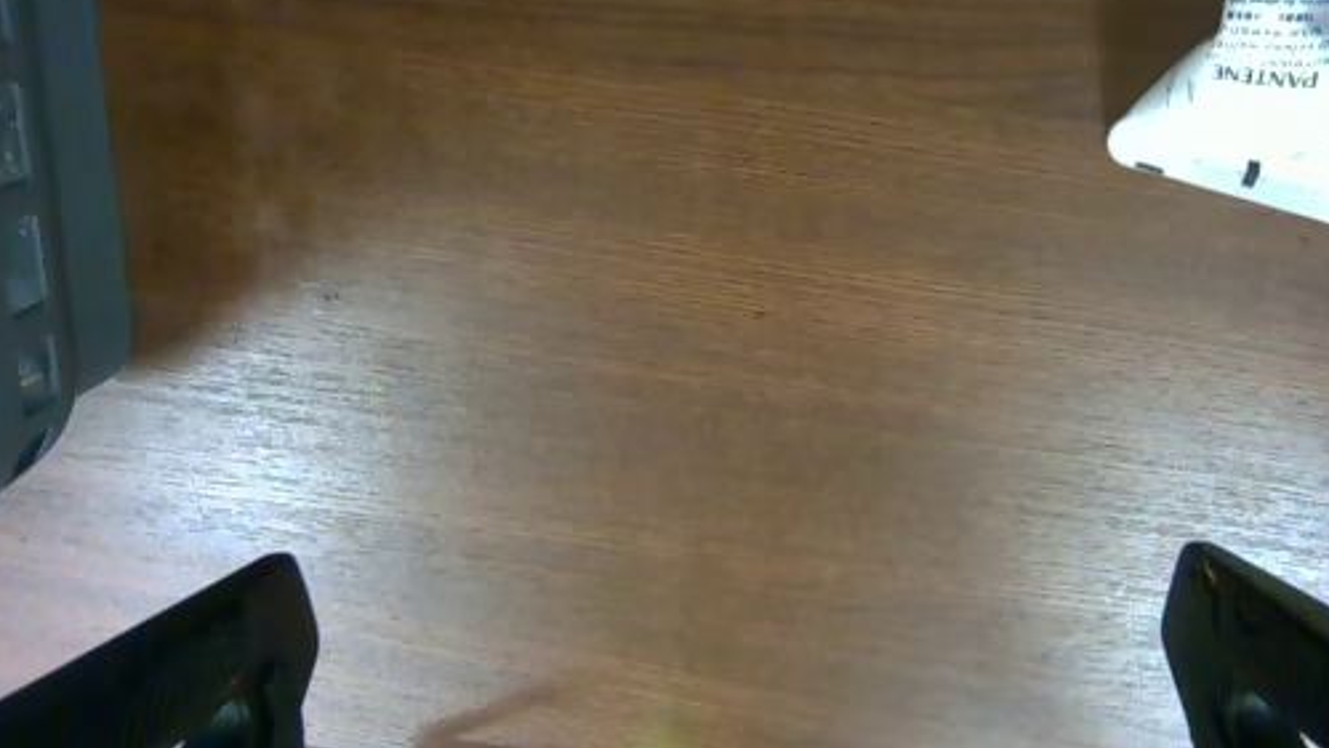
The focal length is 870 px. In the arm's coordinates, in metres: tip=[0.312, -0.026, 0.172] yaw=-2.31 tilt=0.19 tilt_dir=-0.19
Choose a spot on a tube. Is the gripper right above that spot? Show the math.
Tube: pixel (1271, 121)
Spot straight below the gripper: (801, 230)
Error right in the picture ≈ 0.113 m
Error up in the picture ≈ 0.041 m
Picture right, in the arm's axes = (cos(yaw), sin(yaw)) = (cos(-2.31), sin(-2.31)) = (-0.674, -0.739)
Picture up, in the arm's axes = (-sin(yaw), cos(yaw)) = (0.739, -0.674)
Move = error right × picture right + error up × picture up = 0.113 × (-0.674, -0.739) + 0.041 × (0.739, -0.674) = (-0.046, -0.111) m
Goal = tip + move = (0.312, -0.026) + (-0.046, -0.111) = (0.266, -0.137) m
Length of the move = √((-0.046)² + (-0.111)²) = 0.120 m
Lined up (within 0.02 m)? 0.120 ≥ 0.02, so no
